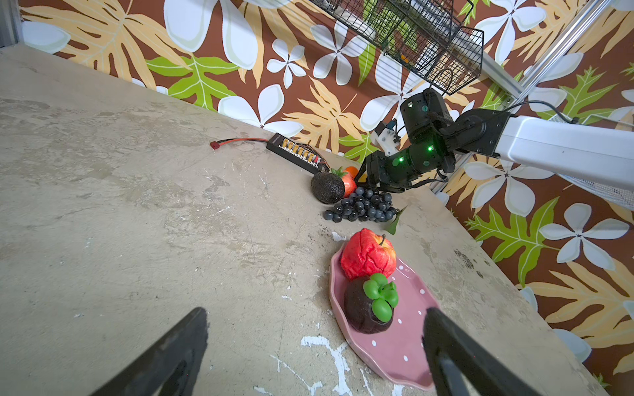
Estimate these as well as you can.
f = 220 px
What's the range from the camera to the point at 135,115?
391 mm.
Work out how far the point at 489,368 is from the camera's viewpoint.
64 mm.
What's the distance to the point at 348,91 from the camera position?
617 mm.
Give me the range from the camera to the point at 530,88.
706 mm.
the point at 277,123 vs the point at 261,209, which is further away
The point at 277,123.
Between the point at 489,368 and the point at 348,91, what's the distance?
638 mm.
